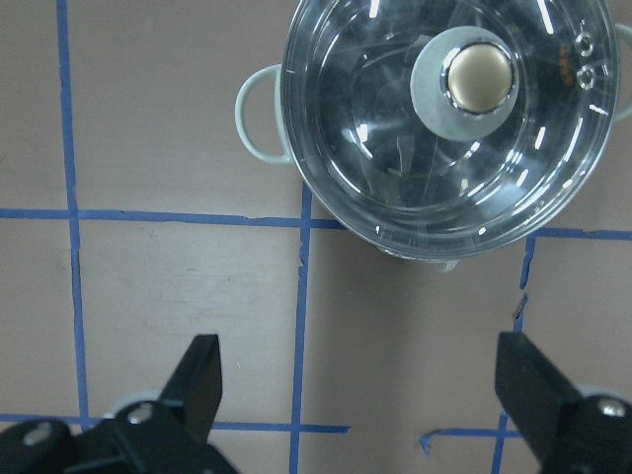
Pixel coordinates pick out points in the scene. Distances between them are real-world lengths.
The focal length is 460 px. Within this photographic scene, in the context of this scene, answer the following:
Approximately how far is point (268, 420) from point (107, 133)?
357mm

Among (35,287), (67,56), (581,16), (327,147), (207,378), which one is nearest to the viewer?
(207,378)

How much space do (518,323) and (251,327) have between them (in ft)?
0.973

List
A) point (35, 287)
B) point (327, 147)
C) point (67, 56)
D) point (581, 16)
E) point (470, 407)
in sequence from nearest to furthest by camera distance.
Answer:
point (581, 16), point (327, 147), point (67, 56), point (35, 287), point (470, 407)

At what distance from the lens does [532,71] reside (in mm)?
373

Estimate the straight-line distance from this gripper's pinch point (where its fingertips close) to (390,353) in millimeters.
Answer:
376

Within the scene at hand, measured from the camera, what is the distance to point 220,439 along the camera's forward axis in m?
0.537

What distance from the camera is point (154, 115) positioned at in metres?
0.463

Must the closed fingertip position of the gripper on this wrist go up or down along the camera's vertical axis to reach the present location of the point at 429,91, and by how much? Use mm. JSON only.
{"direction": "up", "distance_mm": 130}

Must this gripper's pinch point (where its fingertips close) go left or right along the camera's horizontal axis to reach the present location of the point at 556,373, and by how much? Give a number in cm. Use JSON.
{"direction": "right", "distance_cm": 4.8}

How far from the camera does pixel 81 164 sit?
18.52 inches

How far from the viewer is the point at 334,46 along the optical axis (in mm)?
372

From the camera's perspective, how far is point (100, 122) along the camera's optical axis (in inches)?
18.23

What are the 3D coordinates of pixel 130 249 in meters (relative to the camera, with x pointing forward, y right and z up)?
(0.489, -0.205, -0.015)

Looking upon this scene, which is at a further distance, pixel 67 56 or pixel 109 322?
pixel 109 322

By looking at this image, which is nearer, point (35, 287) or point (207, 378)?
point (207, 378)

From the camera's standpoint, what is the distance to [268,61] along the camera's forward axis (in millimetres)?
455

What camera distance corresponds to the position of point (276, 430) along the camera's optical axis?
21.06 inches

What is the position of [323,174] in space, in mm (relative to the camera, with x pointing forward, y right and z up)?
(349, 0, 46)

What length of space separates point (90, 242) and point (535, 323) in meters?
0.491

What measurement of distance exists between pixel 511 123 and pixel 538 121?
2.6 cm

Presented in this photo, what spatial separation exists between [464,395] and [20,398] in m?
0.505

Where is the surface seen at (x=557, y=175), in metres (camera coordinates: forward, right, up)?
(0.353, 0.179, 0.046)

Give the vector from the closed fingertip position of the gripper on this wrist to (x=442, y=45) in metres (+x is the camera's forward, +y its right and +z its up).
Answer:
(0.129, 0.063, 0.157)

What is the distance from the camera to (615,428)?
93 millimetres

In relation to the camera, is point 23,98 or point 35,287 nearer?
point 23,98

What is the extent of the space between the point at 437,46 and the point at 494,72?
4.1 cm
